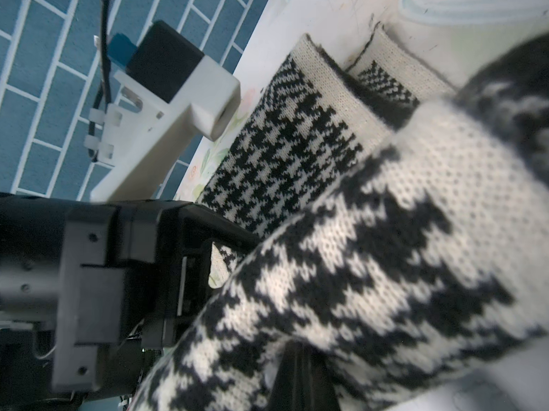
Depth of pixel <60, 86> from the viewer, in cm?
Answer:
approximately 40.6 cm
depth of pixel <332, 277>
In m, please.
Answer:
approximately 0.067 m
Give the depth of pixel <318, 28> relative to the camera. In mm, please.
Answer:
approximately 263 mm
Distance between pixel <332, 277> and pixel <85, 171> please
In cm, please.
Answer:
approximately 56.1 cm
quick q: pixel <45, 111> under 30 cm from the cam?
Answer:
no
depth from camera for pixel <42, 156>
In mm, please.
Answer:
approximately 449 mm
